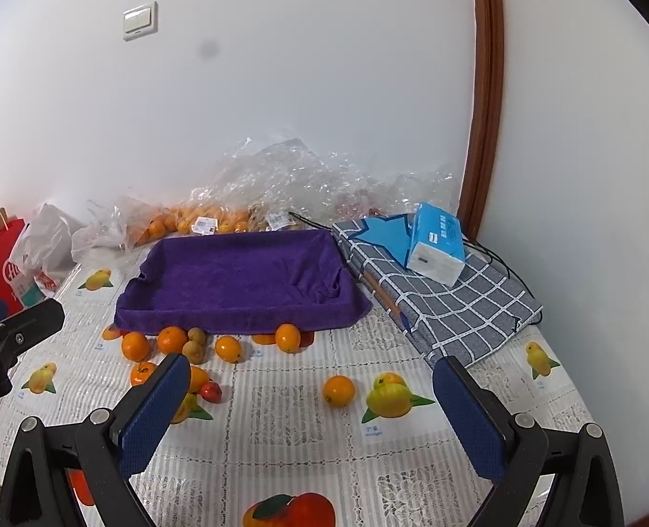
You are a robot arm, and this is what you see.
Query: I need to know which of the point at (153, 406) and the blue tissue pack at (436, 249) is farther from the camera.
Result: The blue tissue pack at (436, 249), I'd say.
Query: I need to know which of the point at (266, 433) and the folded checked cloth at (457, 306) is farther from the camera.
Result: The folded checked cloth at (457, 306), I'd say.
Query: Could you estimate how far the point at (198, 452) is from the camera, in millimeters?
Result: The depth is 227 millimeters.
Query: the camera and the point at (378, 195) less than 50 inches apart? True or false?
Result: True
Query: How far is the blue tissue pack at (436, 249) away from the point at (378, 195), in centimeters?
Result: About 25.9 centimeters.
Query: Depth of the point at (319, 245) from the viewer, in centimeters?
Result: 51.5 centimeters or so.
